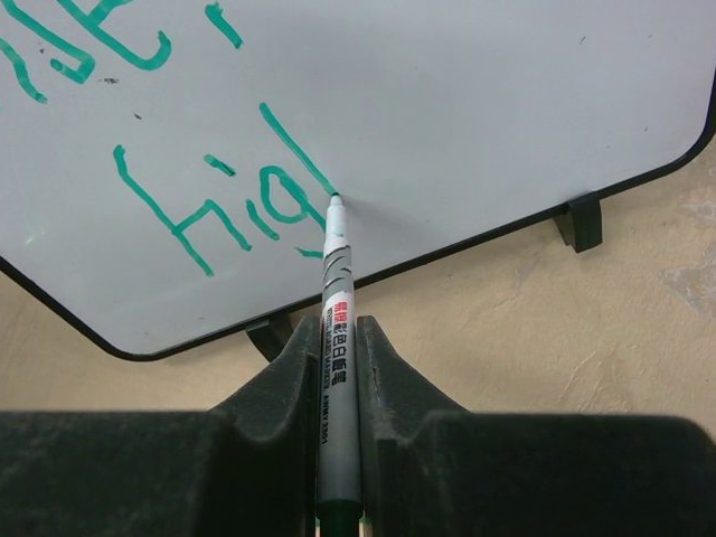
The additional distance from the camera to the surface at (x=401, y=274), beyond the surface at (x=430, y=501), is 227mm.
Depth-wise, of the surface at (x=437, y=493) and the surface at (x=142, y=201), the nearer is the surface at (x=437, y=493).
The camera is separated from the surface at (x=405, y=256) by 229mm.
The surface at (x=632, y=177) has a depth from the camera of 217mm.
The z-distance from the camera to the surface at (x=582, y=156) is 205mm.
